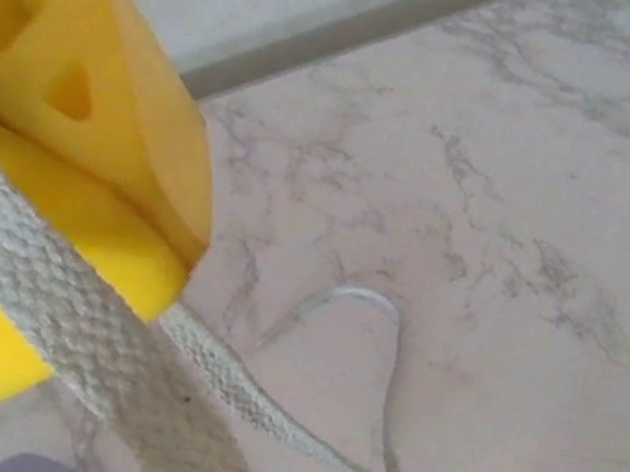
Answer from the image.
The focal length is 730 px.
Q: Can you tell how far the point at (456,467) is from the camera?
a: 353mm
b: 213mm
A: a: 353mm
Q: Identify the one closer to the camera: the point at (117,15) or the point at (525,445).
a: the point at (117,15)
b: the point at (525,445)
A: a: the point at (117,15)
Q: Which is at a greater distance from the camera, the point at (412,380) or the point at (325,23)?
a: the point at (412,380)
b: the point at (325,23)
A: b: the point at (325,23)
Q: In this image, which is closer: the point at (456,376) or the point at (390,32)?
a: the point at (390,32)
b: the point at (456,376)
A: b: the point at (456,376)
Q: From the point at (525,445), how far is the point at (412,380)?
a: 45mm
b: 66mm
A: b: 66mm
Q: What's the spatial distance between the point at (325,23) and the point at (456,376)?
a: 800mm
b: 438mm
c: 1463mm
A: b: 438mm
